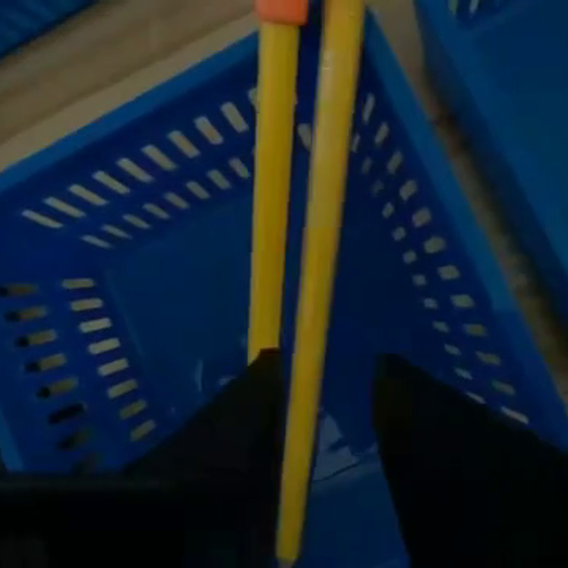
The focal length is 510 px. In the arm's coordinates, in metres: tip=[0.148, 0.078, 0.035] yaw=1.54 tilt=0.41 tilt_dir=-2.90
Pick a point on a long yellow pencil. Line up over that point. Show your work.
Long yellow pencil: pixel (314, 297)
Going straight down, the gripper lands at: (340, 356)
Offset right in the image ≈ -0.005 m
Offset up in the image ≈ 0.018 m
Image right, in the arm's axes = (cos(yaw), sin(yaw)) = (cos(1.54), sin(1.54)) = (0.031, 1.000)
Image up, in the arm's axes = (-sin(yaw), cos(yaw)) = (-1.000, 0.031)
Move = offset right × image right + offset up × image up = -0.005 × (0.031, 1.000) + 0.018 × (-1.000, 0.031) = (-0.018, -0.004) m
Target = tip + move = (0.148, 0.078) + (-0.018, -0.004) = (0.130, 0.074) m
Distance to move = √((-0.018)² + (-0.004)²) = 0.018 m
Lined up to begin with (within 0.02 m)? 0.018 < 0.02, so yes
